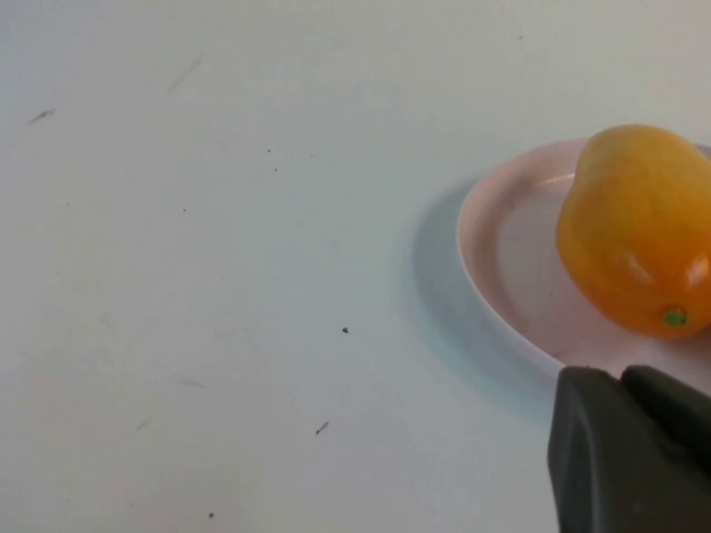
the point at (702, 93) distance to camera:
0.460 metres
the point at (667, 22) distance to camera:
0.546 metres
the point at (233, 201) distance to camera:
0.367 metres
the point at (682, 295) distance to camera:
0.246 metres
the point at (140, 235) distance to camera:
0.345 metres
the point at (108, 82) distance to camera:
0.466 metres
